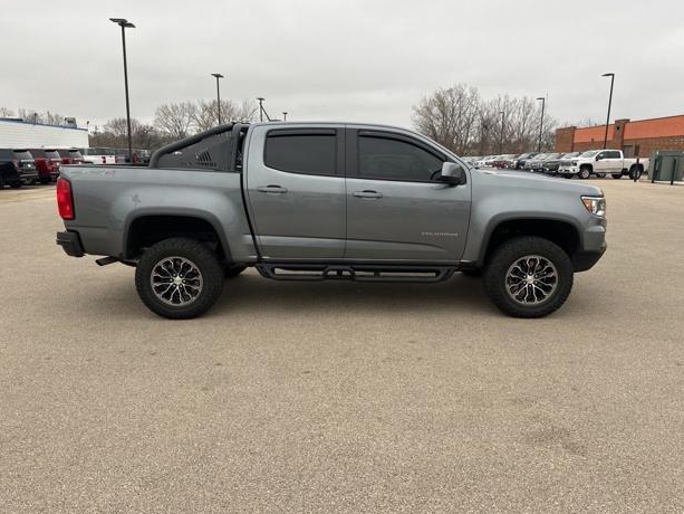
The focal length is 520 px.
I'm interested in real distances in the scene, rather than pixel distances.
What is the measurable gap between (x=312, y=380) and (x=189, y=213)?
2104 mm

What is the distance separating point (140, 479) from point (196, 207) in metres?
2.79

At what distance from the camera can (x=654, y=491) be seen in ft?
8.35

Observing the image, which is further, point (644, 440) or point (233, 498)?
point (644, 440)

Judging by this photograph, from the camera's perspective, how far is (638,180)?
3345 cm

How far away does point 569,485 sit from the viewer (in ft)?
8.51

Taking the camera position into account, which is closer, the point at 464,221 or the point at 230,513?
the point at 230,513

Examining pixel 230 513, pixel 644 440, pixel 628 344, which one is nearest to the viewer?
pixel 230 513

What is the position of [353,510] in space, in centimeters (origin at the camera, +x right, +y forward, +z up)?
(5, 240, -118)

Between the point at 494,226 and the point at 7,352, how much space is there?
4453mm

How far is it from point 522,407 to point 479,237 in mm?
2057

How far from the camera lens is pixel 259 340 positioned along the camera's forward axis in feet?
14.9

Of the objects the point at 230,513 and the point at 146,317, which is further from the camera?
the point at 146,317

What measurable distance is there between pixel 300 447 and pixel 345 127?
10.8 ft

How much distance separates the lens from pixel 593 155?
34565mm

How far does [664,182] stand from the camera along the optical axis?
31.3 meters

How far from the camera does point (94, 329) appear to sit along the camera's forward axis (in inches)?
190

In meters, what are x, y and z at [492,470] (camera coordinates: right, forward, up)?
(0.79, 2.70, -1.12)

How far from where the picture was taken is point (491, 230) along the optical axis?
198 inches

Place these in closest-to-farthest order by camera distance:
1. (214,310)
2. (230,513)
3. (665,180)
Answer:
(230,513), (214,310), (665,180)

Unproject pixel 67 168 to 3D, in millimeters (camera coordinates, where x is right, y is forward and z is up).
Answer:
(-2654, 4964, 858)

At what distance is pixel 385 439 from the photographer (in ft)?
9.76

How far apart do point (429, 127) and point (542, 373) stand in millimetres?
73674
